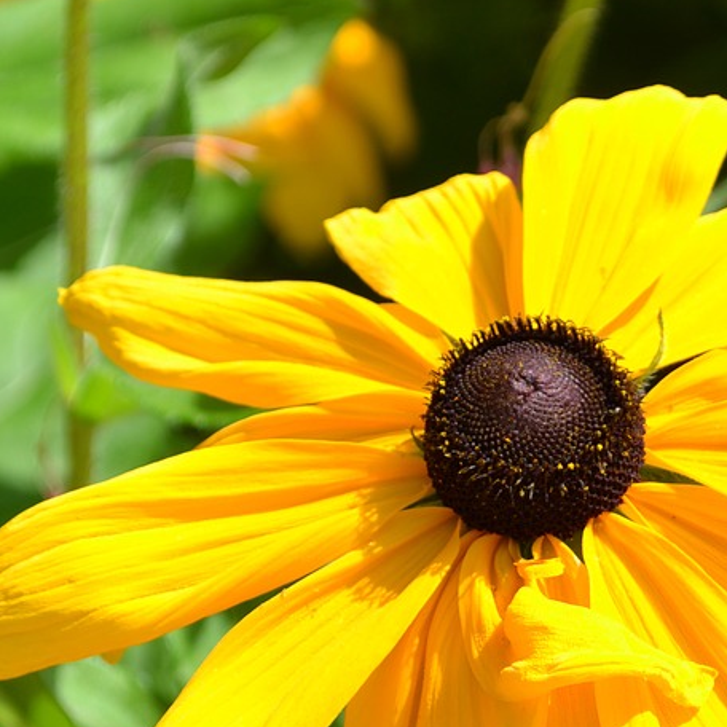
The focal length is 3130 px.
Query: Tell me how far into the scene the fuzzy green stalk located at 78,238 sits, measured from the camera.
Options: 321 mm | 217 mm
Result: 321 mm
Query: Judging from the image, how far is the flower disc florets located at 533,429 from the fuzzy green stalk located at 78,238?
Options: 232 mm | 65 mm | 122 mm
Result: 65 mm
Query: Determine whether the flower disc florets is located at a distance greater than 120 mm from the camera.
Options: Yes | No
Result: Yes
